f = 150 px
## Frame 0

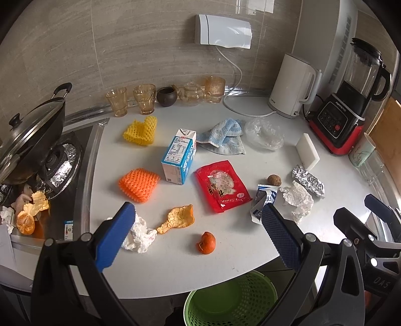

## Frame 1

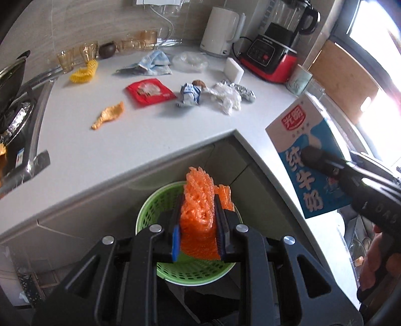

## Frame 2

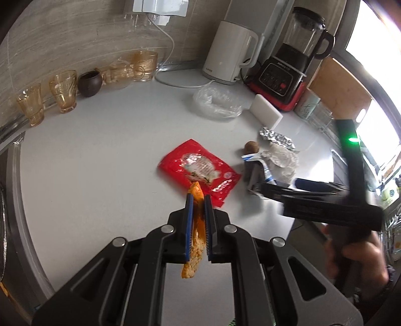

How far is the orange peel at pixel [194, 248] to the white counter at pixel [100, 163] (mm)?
195 mm
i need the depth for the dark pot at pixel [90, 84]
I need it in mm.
276 mm
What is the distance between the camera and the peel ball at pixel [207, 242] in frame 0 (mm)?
230 mm
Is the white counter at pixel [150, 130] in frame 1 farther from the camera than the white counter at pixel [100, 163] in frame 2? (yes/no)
Yes
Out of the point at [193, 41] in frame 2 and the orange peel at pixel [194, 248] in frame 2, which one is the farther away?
The point at [193, 41] in frame 2
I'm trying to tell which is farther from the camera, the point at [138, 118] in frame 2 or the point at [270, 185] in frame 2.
The point at [138, 118] in frame 2
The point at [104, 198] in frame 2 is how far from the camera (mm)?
179 mm
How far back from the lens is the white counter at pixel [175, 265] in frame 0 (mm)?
220 mm
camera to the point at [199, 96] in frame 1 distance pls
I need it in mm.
346 mm
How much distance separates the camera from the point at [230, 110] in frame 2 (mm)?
360 mm
